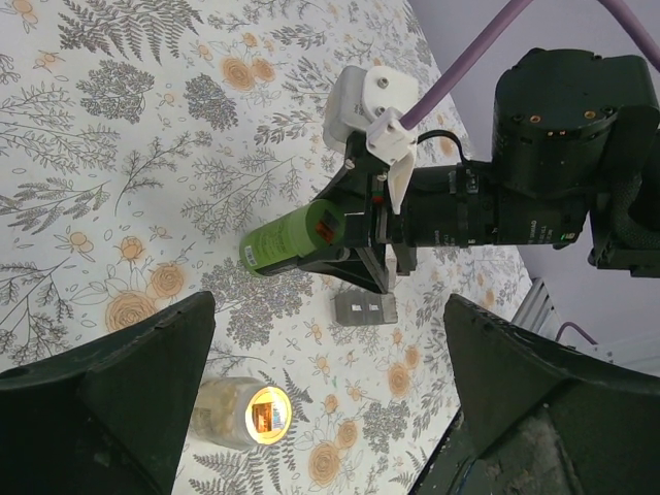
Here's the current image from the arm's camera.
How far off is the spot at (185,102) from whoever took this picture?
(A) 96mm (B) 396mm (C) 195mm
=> B
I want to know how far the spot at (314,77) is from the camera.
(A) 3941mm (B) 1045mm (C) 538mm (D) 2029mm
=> C
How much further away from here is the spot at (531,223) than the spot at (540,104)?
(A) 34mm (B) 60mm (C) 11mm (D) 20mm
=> B
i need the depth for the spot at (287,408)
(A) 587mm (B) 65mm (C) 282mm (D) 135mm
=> C
